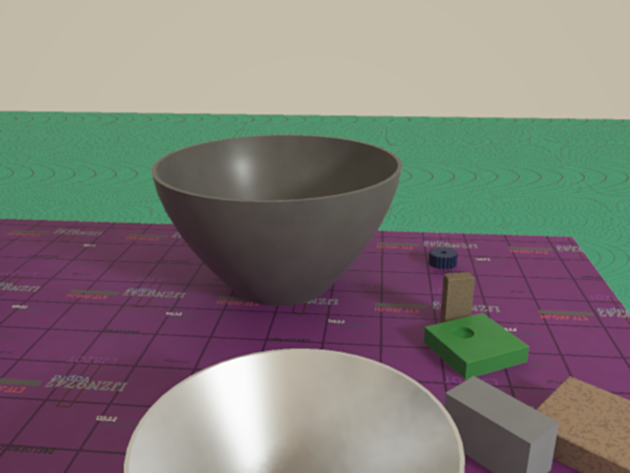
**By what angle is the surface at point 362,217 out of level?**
72 degrees

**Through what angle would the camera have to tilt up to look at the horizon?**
22 degrees

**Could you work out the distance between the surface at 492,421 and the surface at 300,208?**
0.22m

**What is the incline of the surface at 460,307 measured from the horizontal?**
90 degrees

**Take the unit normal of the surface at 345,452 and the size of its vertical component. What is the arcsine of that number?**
28 degrees

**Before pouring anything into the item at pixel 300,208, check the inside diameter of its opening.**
0.24m

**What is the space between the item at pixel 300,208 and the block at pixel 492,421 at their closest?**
0.17m

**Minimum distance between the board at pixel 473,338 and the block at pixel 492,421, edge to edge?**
0.05m

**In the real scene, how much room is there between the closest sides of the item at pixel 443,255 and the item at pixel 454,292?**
0.11m

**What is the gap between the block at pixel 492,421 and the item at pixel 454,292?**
0.13m

